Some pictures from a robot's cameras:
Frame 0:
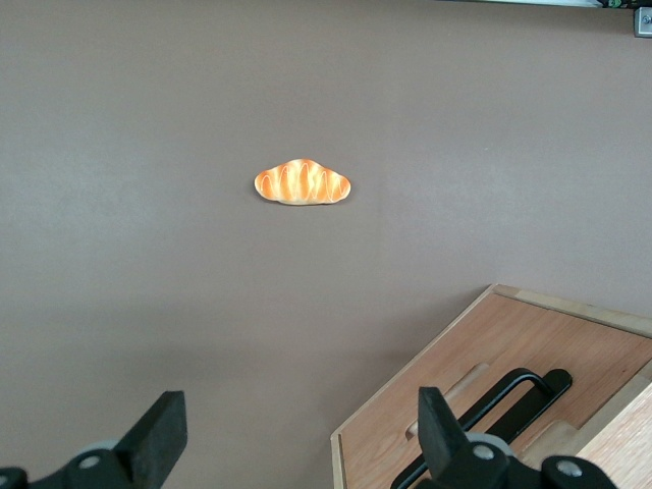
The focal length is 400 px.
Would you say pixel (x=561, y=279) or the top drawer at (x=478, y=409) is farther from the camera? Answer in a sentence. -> Pixel (x=561, y=279) is deeper.
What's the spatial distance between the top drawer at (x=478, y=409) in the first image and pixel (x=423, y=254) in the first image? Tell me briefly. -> Straight line: 29.0 centimeters.
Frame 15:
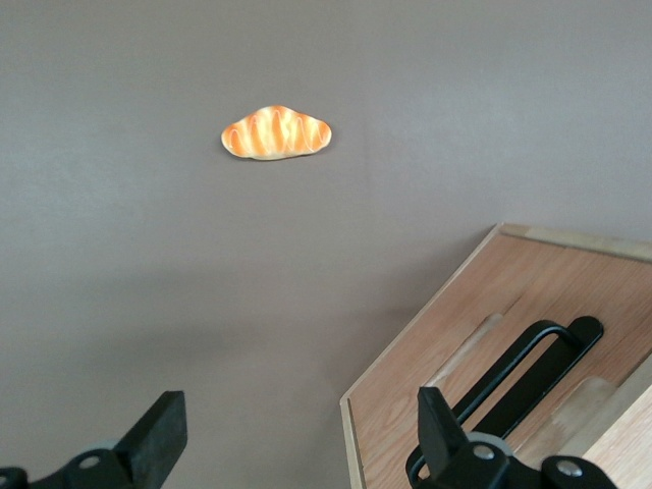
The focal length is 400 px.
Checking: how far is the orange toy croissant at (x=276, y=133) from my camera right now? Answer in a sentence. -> The camera is 47.4 centimeters from the orange toy croissant at (x=276, y=133).
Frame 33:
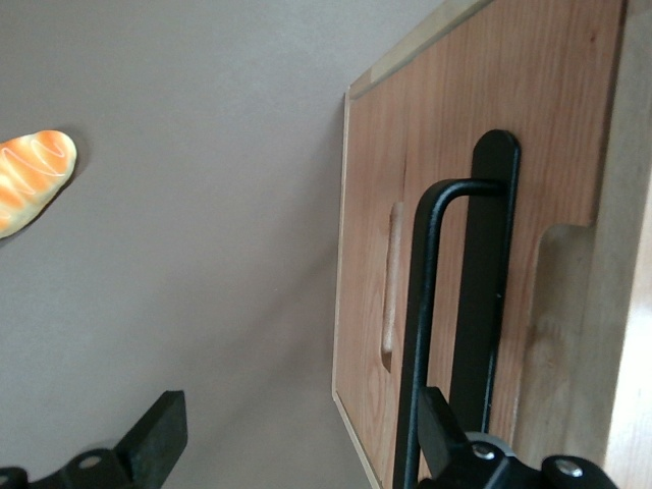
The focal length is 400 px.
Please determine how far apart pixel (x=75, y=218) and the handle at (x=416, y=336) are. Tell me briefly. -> Close to 34.0 centimeters.
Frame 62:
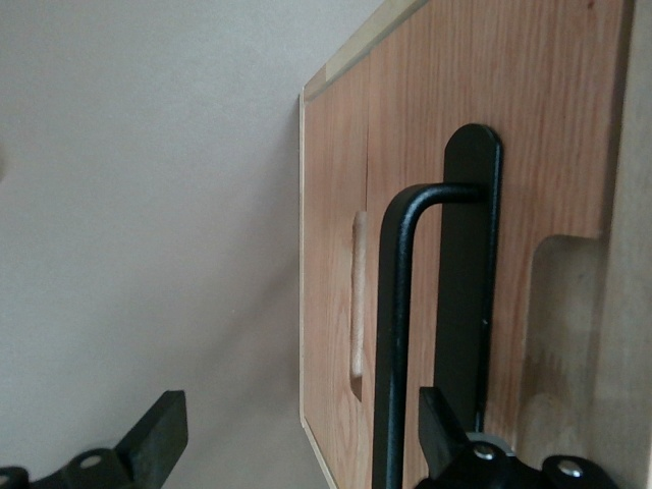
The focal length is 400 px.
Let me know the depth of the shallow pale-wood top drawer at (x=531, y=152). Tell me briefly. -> Somewhere near 11.4 centimeters.
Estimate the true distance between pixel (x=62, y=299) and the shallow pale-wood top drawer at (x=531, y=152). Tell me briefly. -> Approximately 36.2 centimeters.
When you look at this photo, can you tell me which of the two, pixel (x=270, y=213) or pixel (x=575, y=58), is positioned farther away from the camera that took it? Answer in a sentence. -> That's pixel (x=270, y=213).
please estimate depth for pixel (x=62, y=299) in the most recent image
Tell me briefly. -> 32.9 centimeters from the camera.
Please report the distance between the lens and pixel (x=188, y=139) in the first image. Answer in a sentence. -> Its depth is about 56.8 centimeters.
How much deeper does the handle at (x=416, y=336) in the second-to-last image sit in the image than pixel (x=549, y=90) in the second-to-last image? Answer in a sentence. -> The handle at (x=416, y=336) in the second-to-last image is farther by 2.4 centimeters.
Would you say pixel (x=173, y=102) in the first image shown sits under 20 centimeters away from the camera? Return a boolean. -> False
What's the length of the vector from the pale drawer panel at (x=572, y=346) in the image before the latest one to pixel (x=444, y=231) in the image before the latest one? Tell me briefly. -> Looks like 8.1 centimeters.
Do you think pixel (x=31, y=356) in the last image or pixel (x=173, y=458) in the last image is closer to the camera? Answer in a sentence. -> Pixel (x=173, y=458) in the last image is in front.
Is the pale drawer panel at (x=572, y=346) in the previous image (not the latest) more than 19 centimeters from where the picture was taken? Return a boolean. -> False
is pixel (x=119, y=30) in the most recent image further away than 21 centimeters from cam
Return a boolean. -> True
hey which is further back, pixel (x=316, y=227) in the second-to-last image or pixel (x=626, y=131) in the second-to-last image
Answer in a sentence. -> Pixel (x=316, y=227) in the second-to-last image is farther.
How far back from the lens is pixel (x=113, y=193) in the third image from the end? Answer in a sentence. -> Its depth is about 50.6 centimeters.
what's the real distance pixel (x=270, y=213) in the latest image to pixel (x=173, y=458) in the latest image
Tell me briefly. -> About 26.1 centimeters, straight-line.
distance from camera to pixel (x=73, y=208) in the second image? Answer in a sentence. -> That's 50.6 centimeters.
